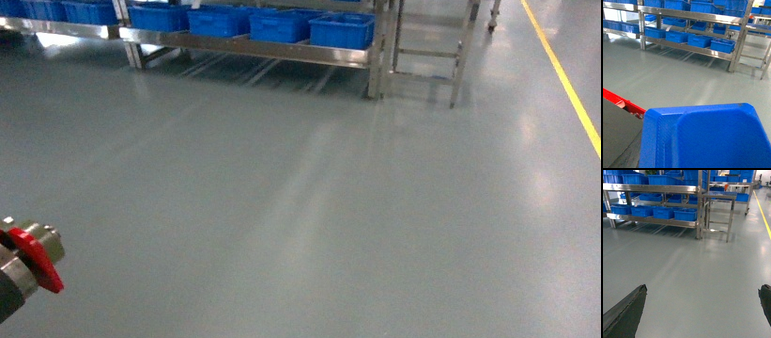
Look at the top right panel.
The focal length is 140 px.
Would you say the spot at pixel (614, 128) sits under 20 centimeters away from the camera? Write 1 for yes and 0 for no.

0

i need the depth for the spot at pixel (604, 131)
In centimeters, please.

The camera is separated from the spot at pixel (604, 131) by 35.5 centimeters.

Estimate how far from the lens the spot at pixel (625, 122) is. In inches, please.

The camera sees the spot at pixel (625, 122) at a depth of 15.3 inches.

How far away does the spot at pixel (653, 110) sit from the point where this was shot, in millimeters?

The z-distance from the camera to the spot at pixel (653, 110) is 77 millimeters.

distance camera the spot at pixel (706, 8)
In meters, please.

From the lens, the spot at pixel (706, 8) is about 2.285 meters away.

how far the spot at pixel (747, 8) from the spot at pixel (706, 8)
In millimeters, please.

The 3D distance between the spot at pixel (747, 8) and the spot at pixel (706, 8) comes to 602 millimeters.

